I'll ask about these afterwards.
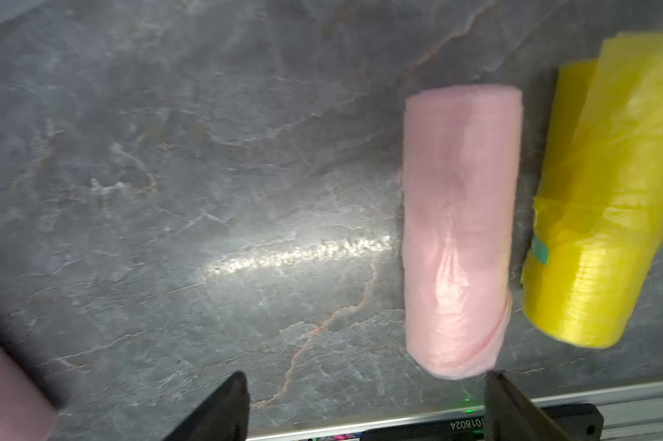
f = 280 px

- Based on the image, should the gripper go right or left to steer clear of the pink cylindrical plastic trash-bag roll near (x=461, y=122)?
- left
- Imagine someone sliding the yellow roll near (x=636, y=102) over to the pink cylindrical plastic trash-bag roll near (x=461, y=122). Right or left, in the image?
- left
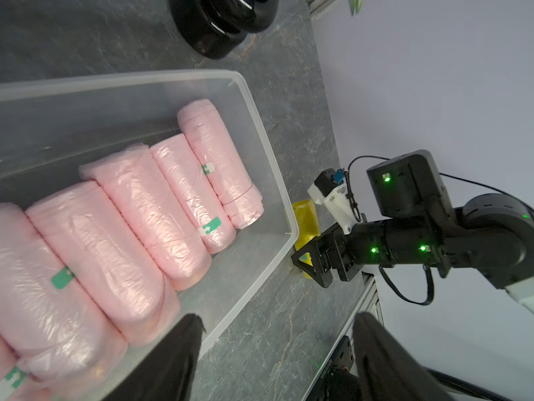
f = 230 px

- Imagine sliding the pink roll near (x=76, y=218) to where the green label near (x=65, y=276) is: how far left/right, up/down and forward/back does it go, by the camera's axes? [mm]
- left 4 mm, then down 38 mm, then back 4 mm
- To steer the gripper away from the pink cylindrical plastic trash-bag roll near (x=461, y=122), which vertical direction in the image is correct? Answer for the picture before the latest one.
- down
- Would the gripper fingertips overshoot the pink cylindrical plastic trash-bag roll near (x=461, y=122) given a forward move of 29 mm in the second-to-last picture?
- no
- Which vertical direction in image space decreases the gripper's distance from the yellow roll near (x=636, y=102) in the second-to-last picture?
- up
